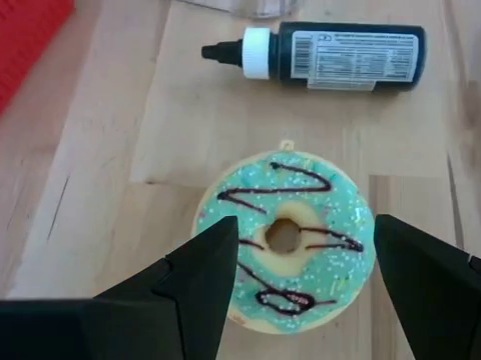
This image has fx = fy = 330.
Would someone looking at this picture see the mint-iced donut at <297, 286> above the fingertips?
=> no
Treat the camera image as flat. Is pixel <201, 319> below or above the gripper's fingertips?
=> below
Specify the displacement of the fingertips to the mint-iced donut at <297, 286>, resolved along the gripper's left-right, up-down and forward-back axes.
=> 0.5 cm to the left, 3.0 cm down, 1.0 cm forward
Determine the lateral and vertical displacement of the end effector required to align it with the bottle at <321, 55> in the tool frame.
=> 0.9 cm to the right, 5.6 cm up
